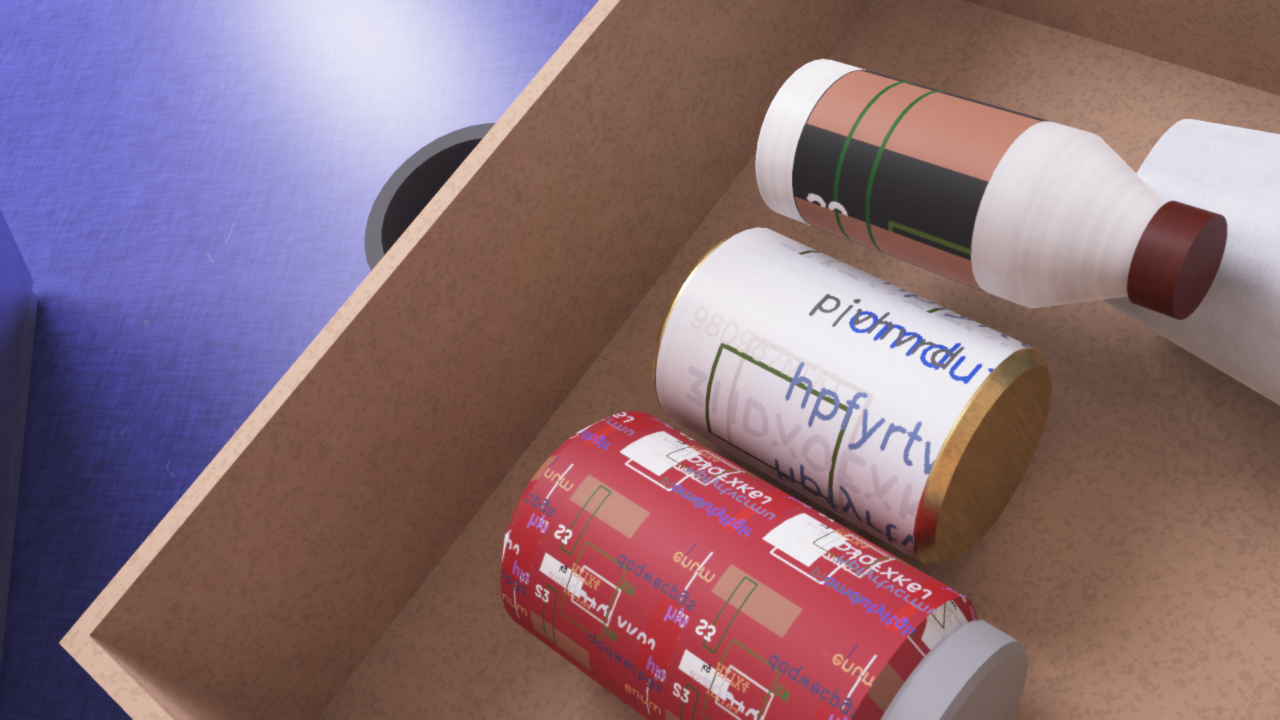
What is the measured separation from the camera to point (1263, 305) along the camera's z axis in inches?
14.32

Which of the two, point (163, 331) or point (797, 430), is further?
point (163, 331)

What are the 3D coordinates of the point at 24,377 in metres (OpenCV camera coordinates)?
(-0.285, 0.008, 0.608)

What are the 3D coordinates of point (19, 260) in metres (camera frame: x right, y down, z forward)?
(-0.292, -0.047, 0.617)

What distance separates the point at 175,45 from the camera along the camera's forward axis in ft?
2.32

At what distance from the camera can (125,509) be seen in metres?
0.56

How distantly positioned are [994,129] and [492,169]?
15.6cm

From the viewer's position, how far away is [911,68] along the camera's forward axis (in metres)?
0.53

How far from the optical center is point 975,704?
0.34m

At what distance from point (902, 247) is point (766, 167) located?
0.173ft

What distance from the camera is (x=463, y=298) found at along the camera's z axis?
0.44m

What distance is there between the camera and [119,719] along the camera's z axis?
1.654ft

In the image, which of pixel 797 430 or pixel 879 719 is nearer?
pixel 879 719

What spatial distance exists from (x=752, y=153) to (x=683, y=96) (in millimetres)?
61

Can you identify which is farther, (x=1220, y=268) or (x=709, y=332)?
(x=709, y=332)

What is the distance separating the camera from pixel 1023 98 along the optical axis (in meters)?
0.51

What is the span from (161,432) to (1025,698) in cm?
37.5

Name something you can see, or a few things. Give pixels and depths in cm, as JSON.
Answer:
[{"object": "can", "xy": [852, 391], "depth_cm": 38.7}]
